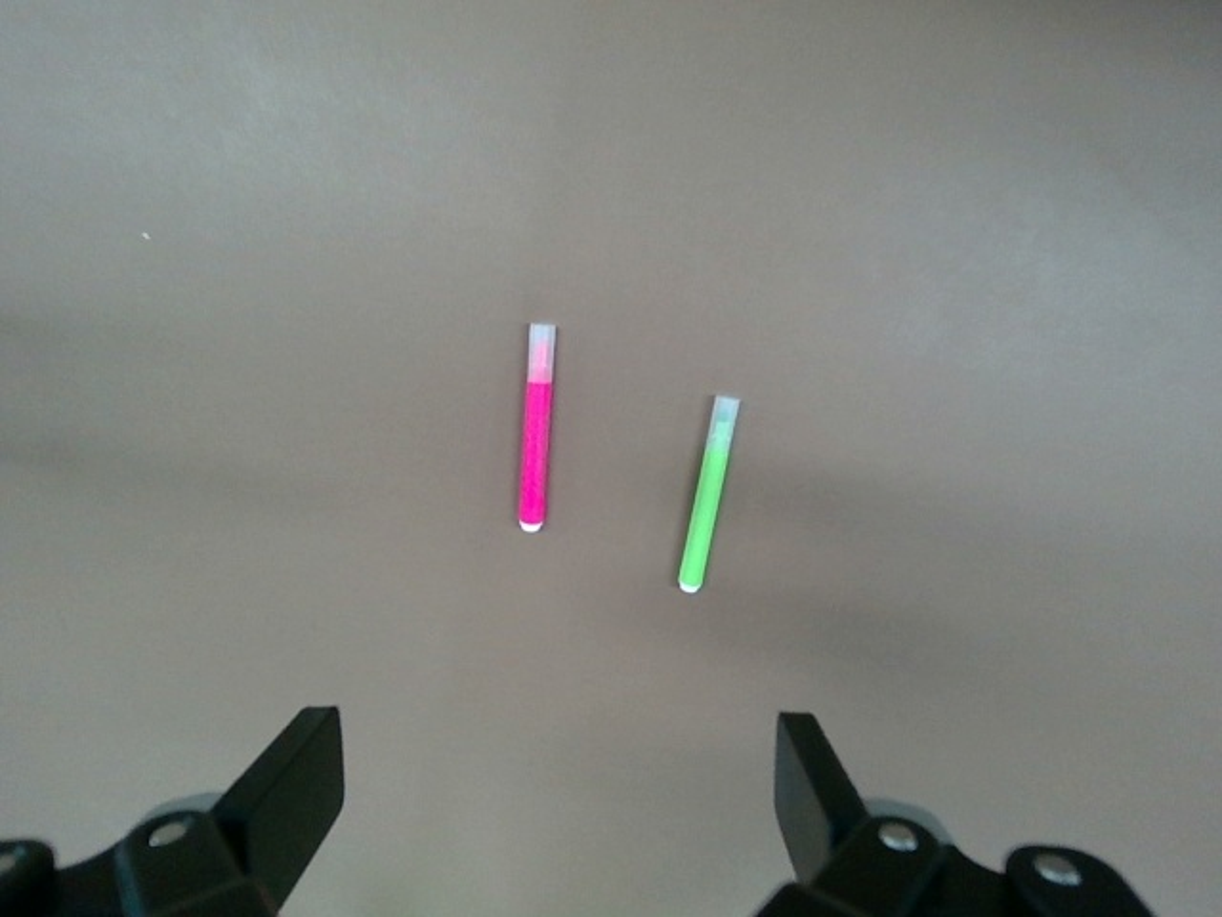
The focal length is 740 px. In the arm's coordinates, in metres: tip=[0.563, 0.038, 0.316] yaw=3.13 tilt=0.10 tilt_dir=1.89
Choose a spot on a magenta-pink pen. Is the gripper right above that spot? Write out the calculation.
Magenta-pink pen: at (537, 426)
Going straight down, the gripper lands at: (576, 449)
Offset right in the image ≈ -0.024 m
Offset up in the image ≈ 0.016 m
Image right, in the arm's axes = (cos(yaw), sin(yaw)) = (cos(3.13), sin(3.13)) = (-1.000, 0.012)
Image up, in the arm's axes = (-sin(yaw), cos(yaw)) = (-0.012, -1.000)
Move = offset right · image right + offset up · image up = -0.024 · (-1.000, 0.012) + 0.016 · (-0.012, -1.000) = (0.024, -0.016) m
New position = tip + move = (0.563, 0.038) + (0.024, -0.016) = (0.587, 0.022) m
Distance to move = √(0.024² + (-0.016)²) = 0.029 m
Lined up (within 0.02 m)? 0.029 ≥ 0.02, so no
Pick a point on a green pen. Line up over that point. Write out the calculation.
Green pen: at (709, 495)
Going straight down, the gripper lands at: (576, 449)
Offset right in the image ≈ 0.084 m
Offset up in the image ≈ -0.030 m
Image right, in the arm's axes = (cos(yaw), sin(yaw)) = (cos(3.13), sin(3.13)) = (-1.000, 0.012)
Image up, in the arm's axes = (-sin(yaw), cos(yaw)) = (-0.012, -1.000)
Move = offset right · image right + offset up · image up = 0.084 · (-1.000, 0.012) + (-0.030) · (-0.012, -1.000) = (-0.084, 0.031) m
New position = tip + move = (0.563, 0.038) + (-0.084, 0.031) = (0.479, 0.069) m
Distance to move = √((-0.084)² + 0.031²) = 0.090 m
Lined up to begin with (within 0.02 m)? 0.090 ≥ 0.02, so no
